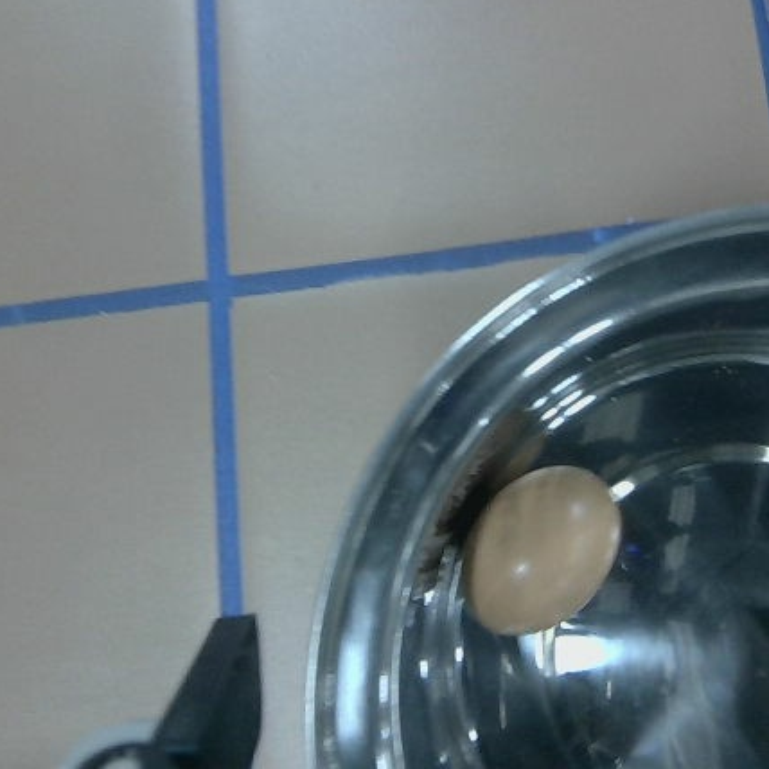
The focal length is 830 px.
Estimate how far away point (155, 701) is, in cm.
37.1
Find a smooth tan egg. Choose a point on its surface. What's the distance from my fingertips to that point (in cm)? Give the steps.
Where the fingertips would meet: at (493, 638), depth ≈ 16.0 cm
Smooth tan egg: at (541, 548), depth ≈ 26.7 cm
Ahead = object depth - fingertip depth = 26.7 - 16.0 = 10.7 cm
Right of the fingertips ≈ 2.3 cm
Down from the fingertips ≈ 1.0 cm
Straight-line distance = sqrt(ahead^2 + right^2 + down^2) = sqrt(10.7^2 + 2.3^2 + 1.0^2) = 11.0 cm
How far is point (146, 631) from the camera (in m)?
0.373
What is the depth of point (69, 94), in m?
0.432
